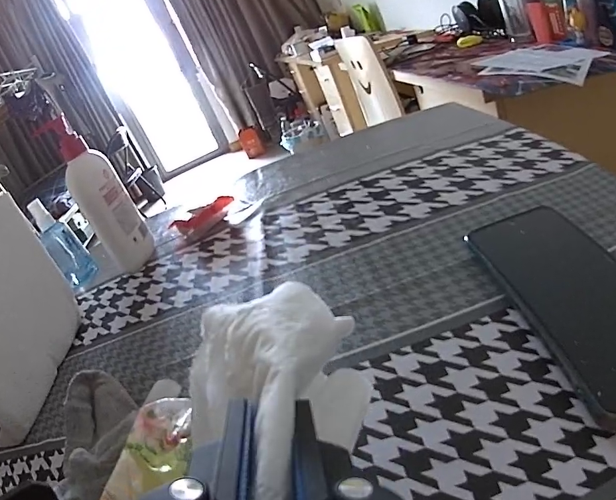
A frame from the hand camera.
[INFO] depth to the crumpled white paper tissue at x=260, y=345 (cm): 12.3
[INFO] the point at x=51, y=247 z-depth (cm): 43.5
[INFO] real distance the black-and-white checked table at x=466, y=385 to the crumpled white paper tissue at x=260, y=345 (cm): 11.5
[INFO] the point at x=186, y=43 depth (cm): 334.1
